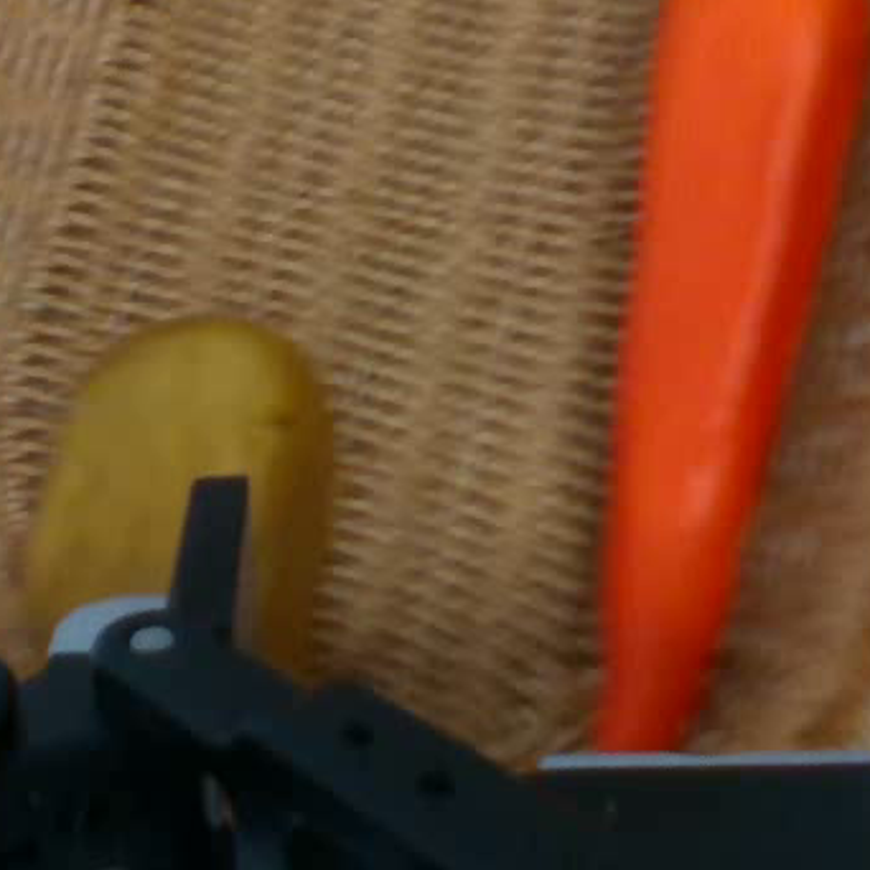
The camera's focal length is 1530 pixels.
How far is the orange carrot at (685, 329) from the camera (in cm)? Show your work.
Physical size ≈ 3.5 cm
Edge pixels: (623, 320), (802, 346)
Size in pixels = sqrt((802 - 623)^2 + (346 - 320)^2) = 181 px
Depth = focal length * physical size / size in pixels = 1530 * 3.5 / 181 = 29.6 cm
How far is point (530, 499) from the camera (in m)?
0.332
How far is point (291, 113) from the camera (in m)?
0.369
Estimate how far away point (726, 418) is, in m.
0.296
